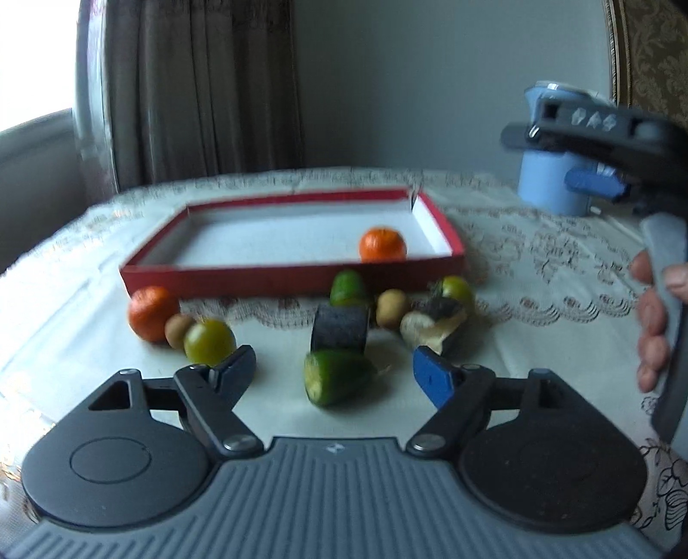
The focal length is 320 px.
(1) Estimate the camera's range to pixel (x=341, y=91). Round it.
Solution: 114 centimetres.
(2) Based on this photo, what's the distance between pixel (x=341, y=91) and pixel (x=504, y=392)? Round it.
Solution: 130 centimetres.
(3) Which of pixel (x=446, y=296) and pixel (x=482, y=168) is the camera farther from?
Solution: Pixel (x=482, y=168).
(4) For this image, determine the depth of pixel (x=434, y=365). Round it.
Solution: 11 centimetres.
(5) Estimate the camera's range to pixel (x=290, y=57). Round it.
Solution: 113 centimetres.
